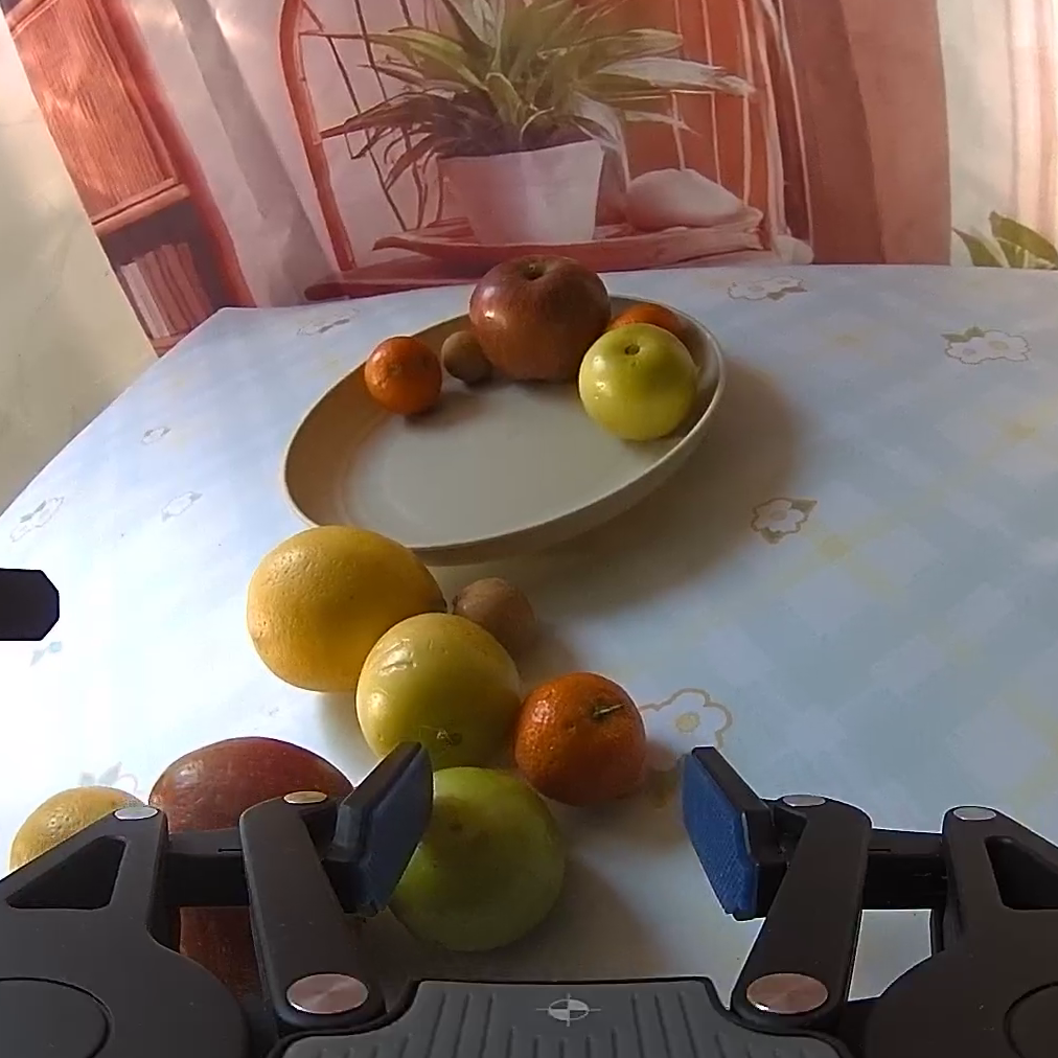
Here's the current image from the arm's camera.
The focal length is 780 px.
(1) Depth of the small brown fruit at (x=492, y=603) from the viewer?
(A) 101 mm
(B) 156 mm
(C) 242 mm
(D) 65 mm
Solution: C
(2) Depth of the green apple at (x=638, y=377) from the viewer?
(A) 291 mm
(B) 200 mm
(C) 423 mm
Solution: A
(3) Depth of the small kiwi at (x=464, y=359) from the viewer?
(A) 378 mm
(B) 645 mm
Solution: A
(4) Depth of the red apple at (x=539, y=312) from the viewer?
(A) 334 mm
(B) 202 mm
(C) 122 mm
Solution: A
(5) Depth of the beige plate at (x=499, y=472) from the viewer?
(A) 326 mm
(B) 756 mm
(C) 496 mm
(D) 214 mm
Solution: A
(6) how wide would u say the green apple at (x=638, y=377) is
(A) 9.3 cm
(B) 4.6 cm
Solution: B
